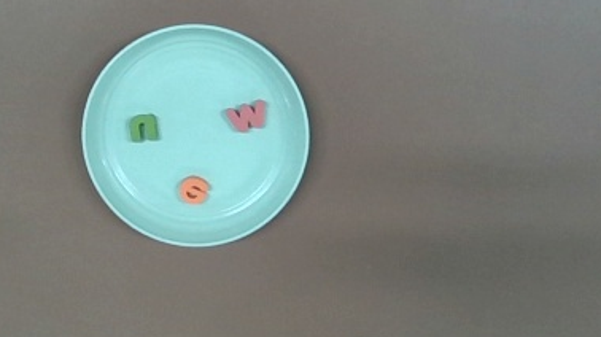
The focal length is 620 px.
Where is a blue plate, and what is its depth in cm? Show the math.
Position in the image: (194, 134)
Endpoints: (81, 135), (309, 135)
Size in pixels = 309 - 81 = 228 px
True size ≈ 19.9 cm
Distance from the camera = focal length * true size / size in pixels = 620 * 19.9 / 228 = 54.1 cm
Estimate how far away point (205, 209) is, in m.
0.568
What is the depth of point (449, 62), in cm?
54.5
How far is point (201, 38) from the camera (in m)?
0.531
